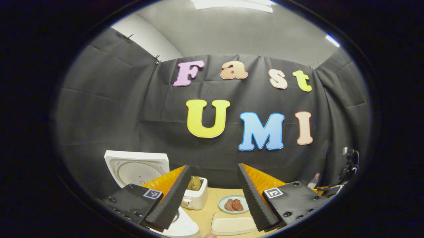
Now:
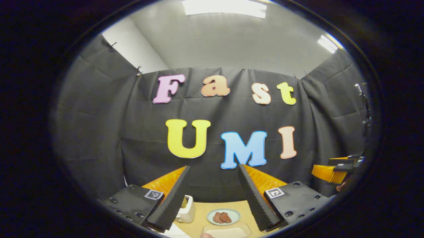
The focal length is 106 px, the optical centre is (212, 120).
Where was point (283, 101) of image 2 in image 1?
[299, 87]
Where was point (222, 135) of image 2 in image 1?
[241, 115]
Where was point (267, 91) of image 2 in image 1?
[283, 77]
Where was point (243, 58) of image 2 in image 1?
[259, 48]
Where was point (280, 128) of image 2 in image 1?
[297, 113]
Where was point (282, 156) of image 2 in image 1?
[298, 141]
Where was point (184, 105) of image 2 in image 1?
[204, 87]
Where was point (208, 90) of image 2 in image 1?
[227, 73]
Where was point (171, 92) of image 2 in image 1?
[191, 76]
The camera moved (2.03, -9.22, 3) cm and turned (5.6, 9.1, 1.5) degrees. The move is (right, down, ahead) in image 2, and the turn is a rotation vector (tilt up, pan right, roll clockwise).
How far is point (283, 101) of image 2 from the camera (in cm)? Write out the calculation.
Match in image 1: (299, 87)
Lens distortion: too large to triangulate
Depth by eye ≈ 82.1 cm
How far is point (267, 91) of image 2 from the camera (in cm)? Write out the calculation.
Match in image 1: (283, 77)
Lens distortion: too large to triangulate
Depth by eye ≈ 86.3 cm
